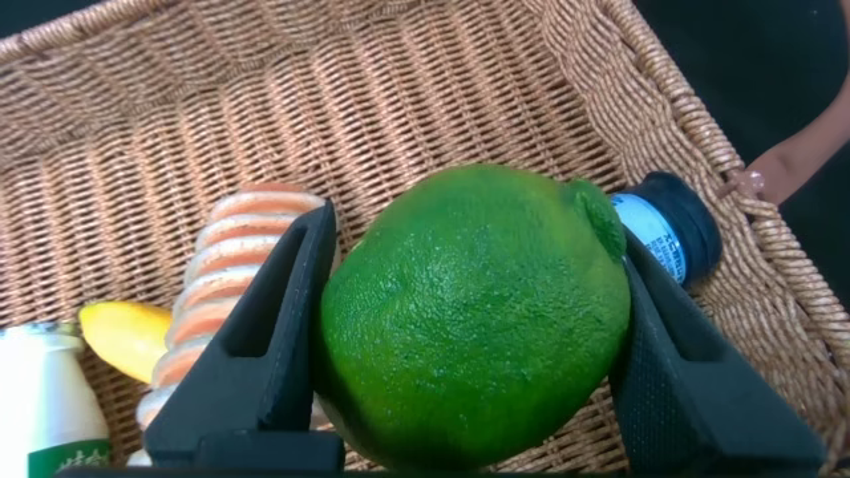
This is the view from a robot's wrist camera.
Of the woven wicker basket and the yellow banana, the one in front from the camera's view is the yellow banana.
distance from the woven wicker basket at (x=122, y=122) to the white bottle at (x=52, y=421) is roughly 17.6 centimetres
